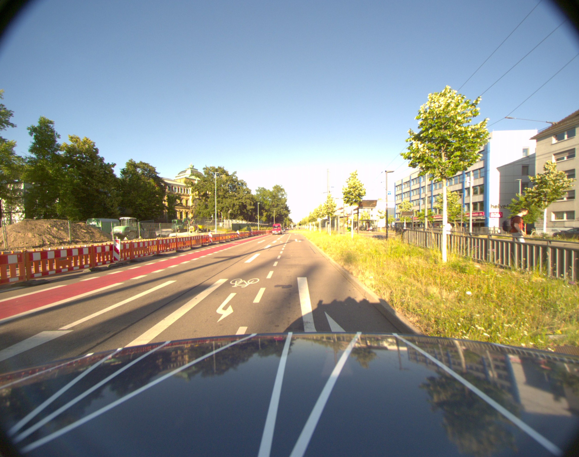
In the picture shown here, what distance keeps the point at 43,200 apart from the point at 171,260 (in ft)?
117

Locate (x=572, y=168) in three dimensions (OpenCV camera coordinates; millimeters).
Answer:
(37375, -8240, 27001)

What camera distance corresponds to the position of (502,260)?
5671 millimetres

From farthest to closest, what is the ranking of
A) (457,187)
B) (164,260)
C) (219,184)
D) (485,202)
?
(219,184)
(457,187)
(485,202)
(164,260)

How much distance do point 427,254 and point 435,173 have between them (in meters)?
3.92

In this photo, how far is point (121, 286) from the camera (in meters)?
6.44

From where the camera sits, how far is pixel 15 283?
20.6ft

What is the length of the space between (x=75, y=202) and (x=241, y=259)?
43817 millimetres

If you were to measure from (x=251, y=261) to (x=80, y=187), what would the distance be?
43109 mm

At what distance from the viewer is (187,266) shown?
9.43 m

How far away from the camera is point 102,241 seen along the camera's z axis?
62.2ft

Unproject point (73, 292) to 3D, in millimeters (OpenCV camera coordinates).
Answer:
(-6392, 1805, 5977)

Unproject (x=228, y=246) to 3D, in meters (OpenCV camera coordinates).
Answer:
(-6.01, 1.48, 19.74)

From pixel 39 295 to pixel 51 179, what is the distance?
39590 millimetres

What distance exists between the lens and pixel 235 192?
78.9 m

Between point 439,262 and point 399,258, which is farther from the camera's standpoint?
point 399,258

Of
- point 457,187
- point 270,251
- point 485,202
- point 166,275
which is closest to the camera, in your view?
point 166,275

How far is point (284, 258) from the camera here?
10.8 meters

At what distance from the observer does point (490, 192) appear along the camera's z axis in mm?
38766

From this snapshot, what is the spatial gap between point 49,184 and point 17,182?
1216 inches

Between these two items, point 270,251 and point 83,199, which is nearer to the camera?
point 270,251

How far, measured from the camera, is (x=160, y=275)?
7.77m
